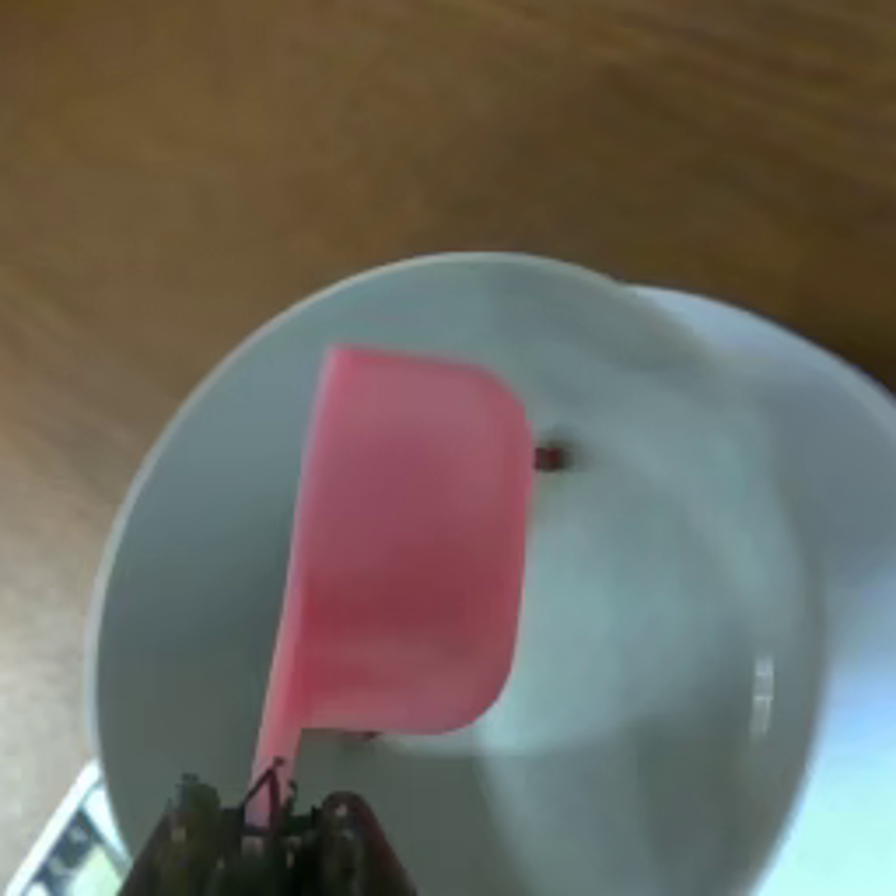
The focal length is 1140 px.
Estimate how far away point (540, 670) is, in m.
0.20
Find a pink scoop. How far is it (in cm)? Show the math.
Location: (397, 628)
Edge pixels: (380, 730), (440, 361)
Span in the image = √((440 − 380)² + (730 − 361)²) = 374 px
True span ≈ 3.7 cm
Depth = focal length × true span ÷ span in the image = 1140 × 3.7 ÷ 374 = 11.3 cm
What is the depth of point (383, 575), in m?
0.11
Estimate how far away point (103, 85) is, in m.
0.40
